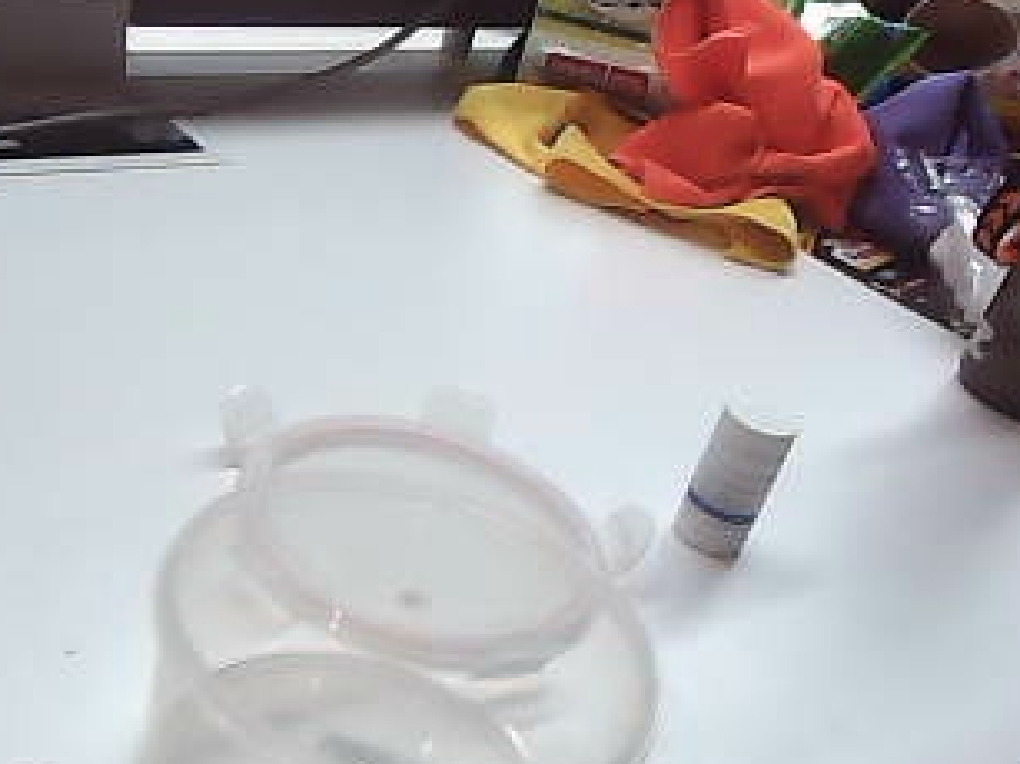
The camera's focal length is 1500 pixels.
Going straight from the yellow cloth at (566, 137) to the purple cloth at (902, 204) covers 0.225 m.
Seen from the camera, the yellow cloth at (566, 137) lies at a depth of 0.996 m.
